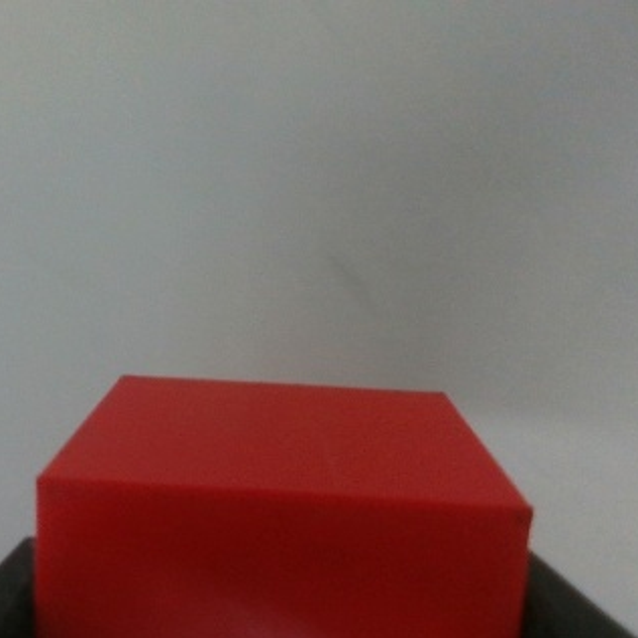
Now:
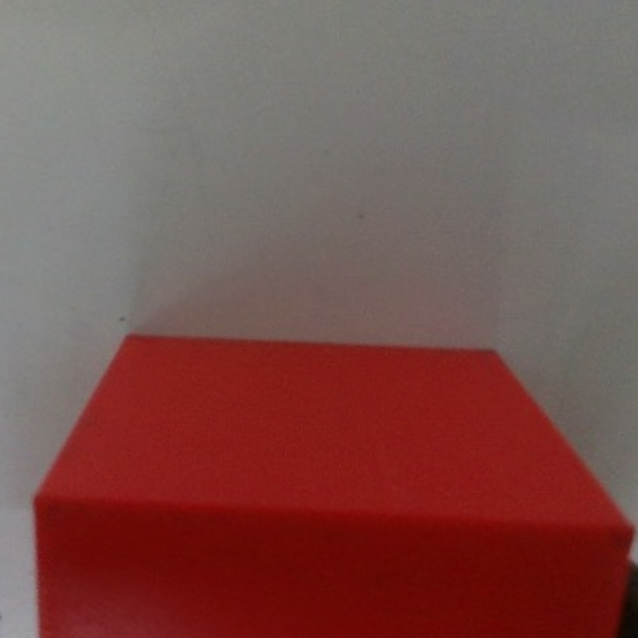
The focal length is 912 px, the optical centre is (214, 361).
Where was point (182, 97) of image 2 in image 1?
out of view
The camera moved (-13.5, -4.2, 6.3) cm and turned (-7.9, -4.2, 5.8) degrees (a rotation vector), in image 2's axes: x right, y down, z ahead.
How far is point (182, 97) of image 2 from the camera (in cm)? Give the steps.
In image 1: out of view, so can't triangulate
Depth by eye ≈ 11.9 cm
